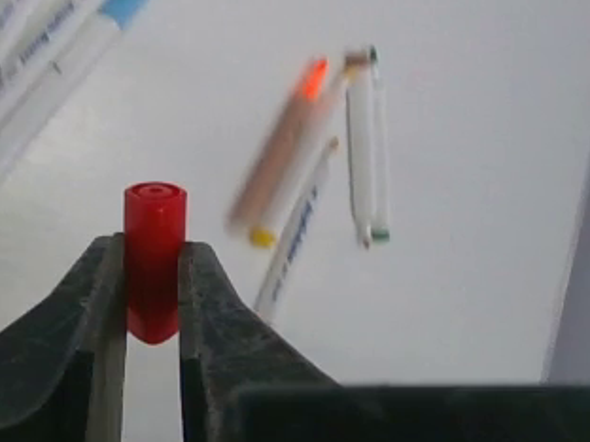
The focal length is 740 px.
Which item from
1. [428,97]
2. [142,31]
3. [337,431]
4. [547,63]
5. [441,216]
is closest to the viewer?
[337,431]

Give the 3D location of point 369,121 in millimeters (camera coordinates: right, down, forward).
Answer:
(40, -56, 419)

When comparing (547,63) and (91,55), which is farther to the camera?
(547,63)

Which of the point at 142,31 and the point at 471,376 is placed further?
the point at 471,376

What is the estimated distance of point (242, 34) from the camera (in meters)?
0.352

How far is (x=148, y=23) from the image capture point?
0.309m

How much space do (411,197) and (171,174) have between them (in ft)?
0.640

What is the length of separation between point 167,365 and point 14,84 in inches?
6.01

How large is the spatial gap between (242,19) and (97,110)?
0.093m

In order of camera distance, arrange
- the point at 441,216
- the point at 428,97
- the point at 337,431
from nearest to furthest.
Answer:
the point at 337,431 < the point at 428,97 < the point at 441,216

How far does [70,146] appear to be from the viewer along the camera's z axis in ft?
0.949

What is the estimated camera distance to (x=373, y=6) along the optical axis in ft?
1.390

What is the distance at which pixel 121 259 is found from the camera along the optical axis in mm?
132

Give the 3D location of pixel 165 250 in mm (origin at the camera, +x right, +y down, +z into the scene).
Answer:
(-25, 5, 138)

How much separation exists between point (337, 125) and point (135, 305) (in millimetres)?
284

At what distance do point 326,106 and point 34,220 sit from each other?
17.6cm

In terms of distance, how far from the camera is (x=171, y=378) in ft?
1.143

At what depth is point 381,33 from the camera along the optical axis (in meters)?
0.432

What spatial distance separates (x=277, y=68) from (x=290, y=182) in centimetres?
5.8

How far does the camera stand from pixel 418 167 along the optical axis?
1.579ft

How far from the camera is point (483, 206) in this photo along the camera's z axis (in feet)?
1.800

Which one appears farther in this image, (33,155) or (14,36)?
(33,155)

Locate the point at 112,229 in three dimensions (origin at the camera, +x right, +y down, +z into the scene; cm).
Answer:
(-7.8, 0.4, 31.1)
